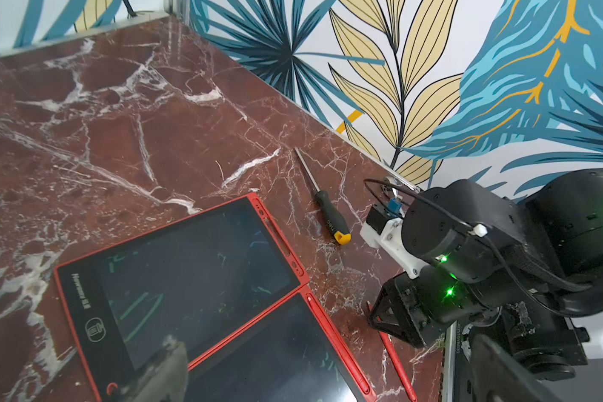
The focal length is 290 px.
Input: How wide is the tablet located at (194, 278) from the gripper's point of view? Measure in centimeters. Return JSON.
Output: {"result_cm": 14.0}
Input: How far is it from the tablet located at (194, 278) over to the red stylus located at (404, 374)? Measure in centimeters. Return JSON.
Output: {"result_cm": 27.5}
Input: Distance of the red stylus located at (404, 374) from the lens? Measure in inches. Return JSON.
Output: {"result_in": 14.0}
